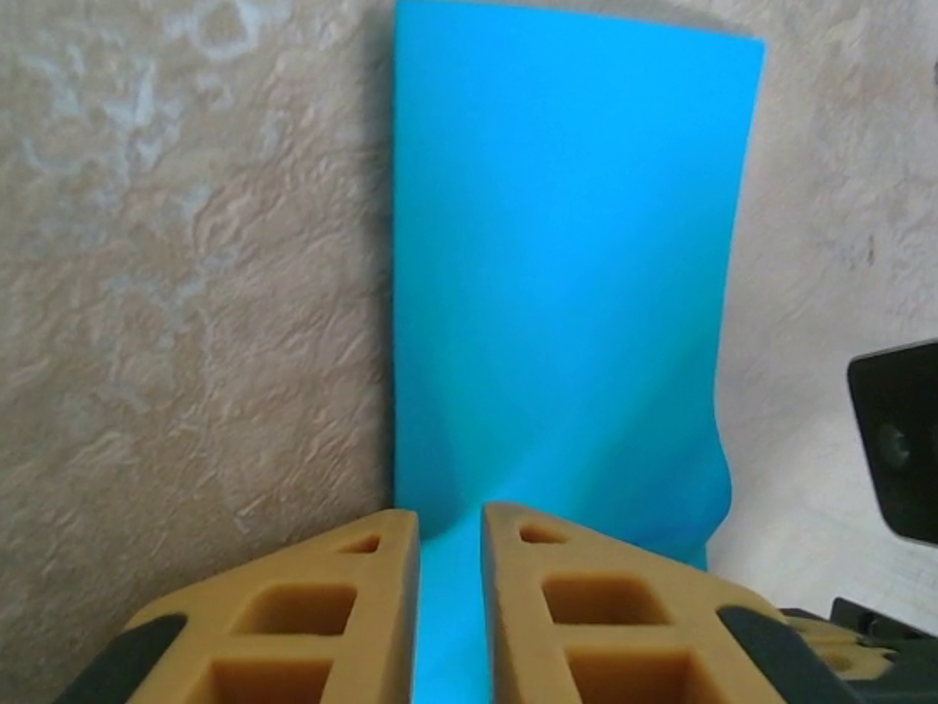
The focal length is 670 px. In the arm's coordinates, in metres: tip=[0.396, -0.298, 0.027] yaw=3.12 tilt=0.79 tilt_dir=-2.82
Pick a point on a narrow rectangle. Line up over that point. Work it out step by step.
Narrow rectangle: pixel (566, 226)
Going straight down, the gripper lands at: (420, 517)
Error right in the image: about 0.028 m
Error up in the image: about 0.042 m
Image right, in the arm's axes = (cos(yaw), sin(yaw)) = (cos(3.12), sin(3.12)) = (-1.000, 0.022)
Image up, in the arm's axes = (-sin(yaw), cos(yaw)) = (-0.022, -1.000)
Move = error right * image right + error up * image up = 0.028 * (-1.000, 0.022) + 0.042 * (-0.022, -1.000) = (-0.029, -0.041) m
New position = tip + move = (0.396, -0.298) + (-0.029, -0.041) = (0.367, -0.339) m
Length of the move = sqrt((-0.029)^2 + (-0.041)^2) = 0.050 m
Lined up before moving (within 0.02 m)? 0.050 >= 0.02, so no
